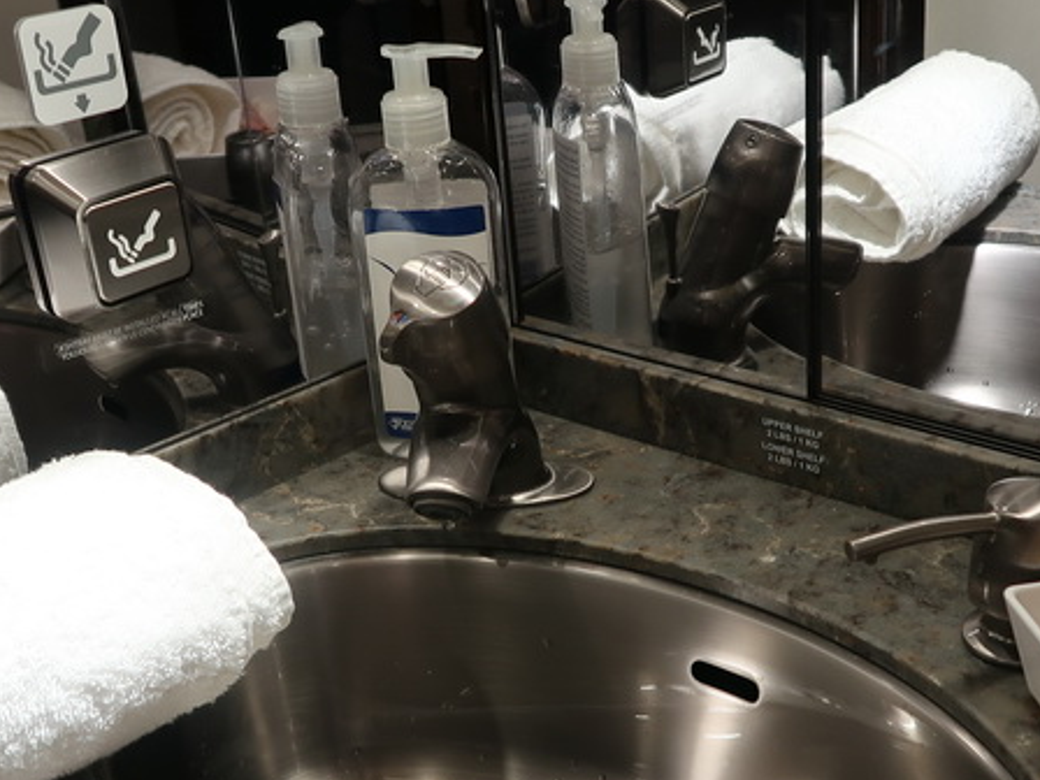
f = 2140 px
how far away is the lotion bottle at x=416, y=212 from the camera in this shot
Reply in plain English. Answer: Roughly 866 millimeters from the viewpoint.
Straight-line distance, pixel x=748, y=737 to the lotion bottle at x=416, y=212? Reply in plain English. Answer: That's roughly 249 millimeters.
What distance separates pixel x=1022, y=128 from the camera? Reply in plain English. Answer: That's 803 millimeters.
